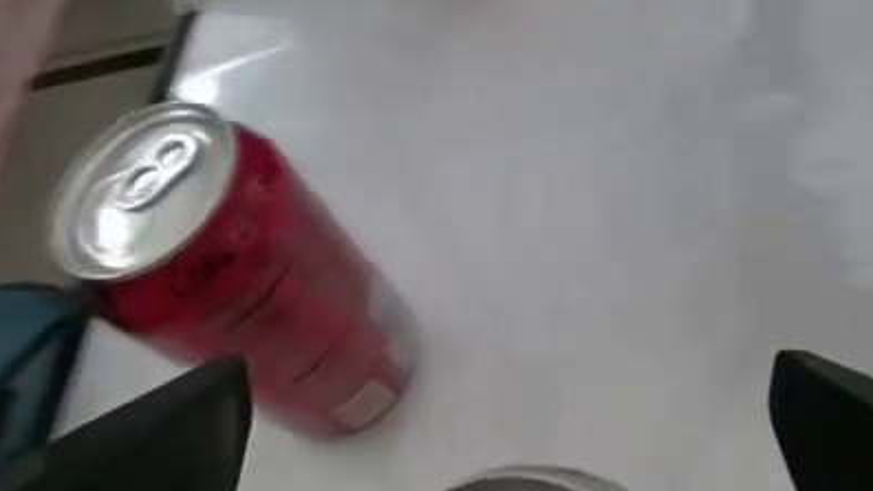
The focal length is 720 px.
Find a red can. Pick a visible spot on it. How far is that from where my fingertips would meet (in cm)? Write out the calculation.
Where the fingertips would meet: pixel (514, 392), depth ≈ 10.9 cm
Red can: pixel (214, 252), depth ≈ 16.9 cm
Forward = object depth - fingertip depth = 16.9 - 10.9 = 6.0 cm
Right of the fingertips ≈ -6.5 cm
Down from the fingertips ≈ -2.3 cm
Distance = √(forward² + right² + down²) = √(6.0² + (-6.5)² + (-2.3)²) = 9.1 cm
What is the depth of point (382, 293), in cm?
23.2
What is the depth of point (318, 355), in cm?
20.8
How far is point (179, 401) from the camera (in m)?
0.083
